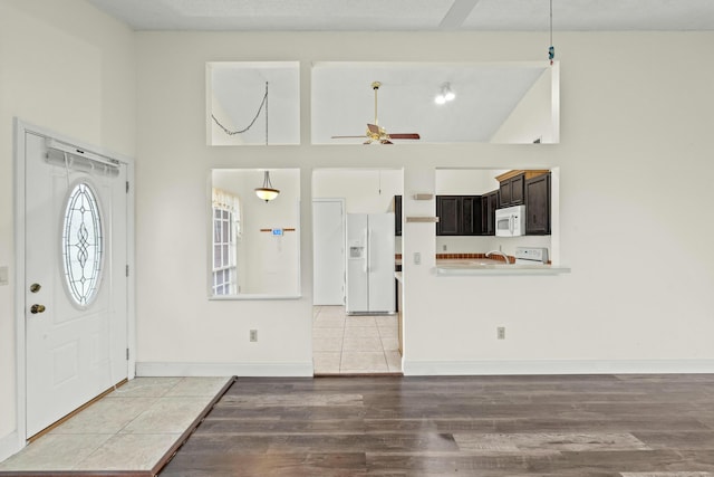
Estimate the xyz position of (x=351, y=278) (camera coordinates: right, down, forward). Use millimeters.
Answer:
(-84, 675, 6637)

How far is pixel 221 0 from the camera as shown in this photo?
3.07m

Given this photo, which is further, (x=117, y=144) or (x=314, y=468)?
(x=117, y=144)

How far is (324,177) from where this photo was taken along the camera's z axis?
728 cm

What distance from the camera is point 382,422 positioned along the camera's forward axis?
2699mm

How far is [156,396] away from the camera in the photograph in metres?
3.17

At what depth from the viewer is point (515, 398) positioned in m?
3.09

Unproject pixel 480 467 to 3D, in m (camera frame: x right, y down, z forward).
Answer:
(0.68, 1.27, 2.19)

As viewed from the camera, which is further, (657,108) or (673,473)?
(657,108)

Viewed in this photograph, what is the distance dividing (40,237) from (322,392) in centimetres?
229

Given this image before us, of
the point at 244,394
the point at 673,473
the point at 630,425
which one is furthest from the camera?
the point at 244,394

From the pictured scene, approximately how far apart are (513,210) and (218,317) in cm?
381

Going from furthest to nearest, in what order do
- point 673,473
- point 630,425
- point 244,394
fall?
1. point 244,394
2. point 630,425
3. point 673,473

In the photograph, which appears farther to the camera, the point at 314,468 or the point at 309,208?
the point at 309,208

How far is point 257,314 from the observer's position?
3.58 m

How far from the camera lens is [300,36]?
3.57 m

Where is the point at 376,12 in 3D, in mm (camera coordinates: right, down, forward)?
(160, -1853, 3248)

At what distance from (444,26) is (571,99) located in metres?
1.32

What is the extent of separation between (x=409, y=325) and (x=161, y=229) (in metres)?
2.41

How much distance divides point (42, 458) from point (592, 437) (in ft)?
11.0

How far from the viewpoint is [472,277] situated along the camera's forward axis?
3.59m

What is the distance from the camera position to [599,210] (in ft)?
11.7

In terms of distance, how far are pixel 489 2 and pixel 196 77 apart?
2.55 meters
